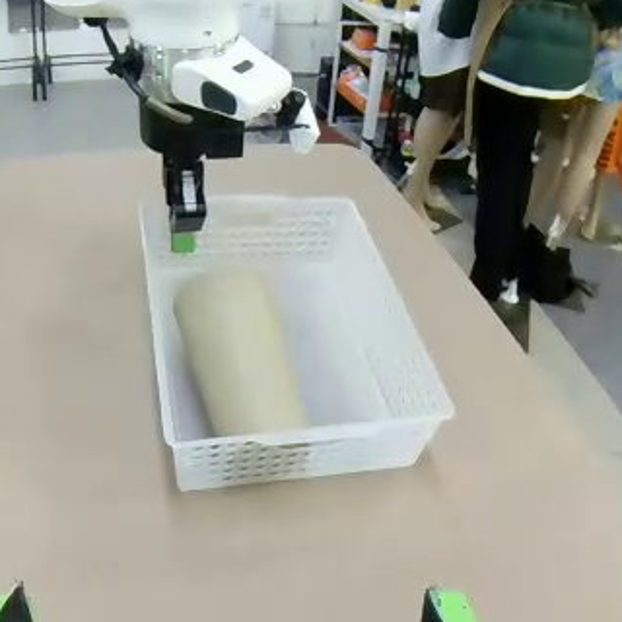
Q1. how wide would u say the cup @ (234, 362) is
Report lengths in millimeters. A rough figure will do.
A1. Around 73 mm across.

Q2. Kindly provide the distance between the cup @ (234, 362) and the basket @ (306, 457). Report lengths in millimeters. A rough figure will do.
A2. ~87 mm

